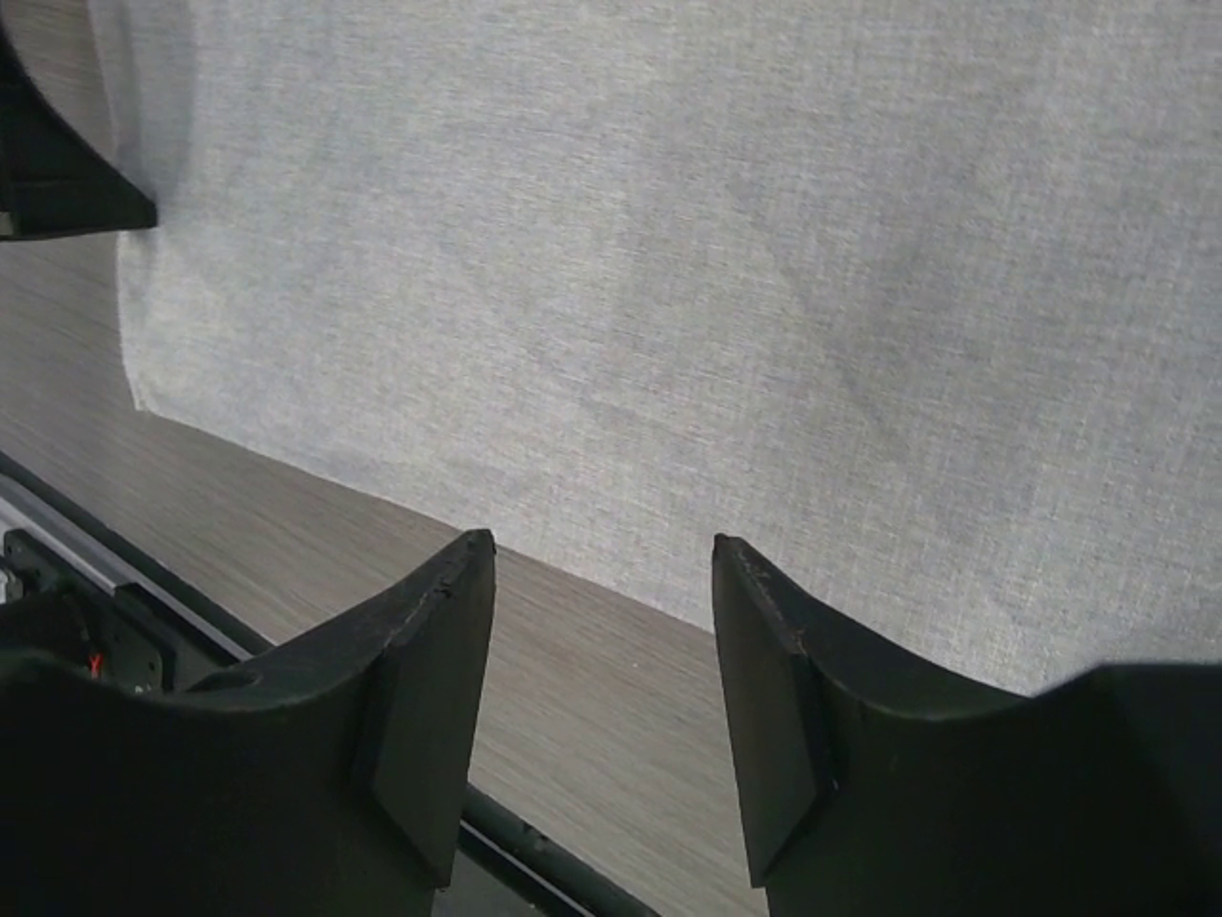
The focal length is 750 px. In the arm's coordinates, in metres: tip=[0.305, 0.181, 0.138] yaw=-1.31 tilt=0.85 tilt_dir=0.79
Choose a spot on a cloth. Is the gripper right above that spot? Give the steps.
Cloth: pixel (608, 281)
Where the gripper would land: (782, 461)
Gap right in the image ≈ -0.066 m
Gap up in the image ≈ 0.060 m
Image right, in the arm's axes = (cos(yaw), sin(yaw)) = (cos(-1.31), sin(-1.31)) = (0.258, -0.966)
Image up, in the arm's axes = (-sin(yaw), cos(yaw)) = (0.966, 0.258)
Move = gap right · image right + gap up · image up = -0.066 · (0.258, -0.966) + 0.060 · (0.966, 0.258) = (0.041, 0.079) m
Goal = tip + move = (0.305, 0.181) + (0.041, 0.079) = (0.346, 0.260) m
Length of the move = √(0.041² + 0.079²) = 0.089 m
Lined up (within 0.02 m)? 0.089 ≥ 0.02, so no
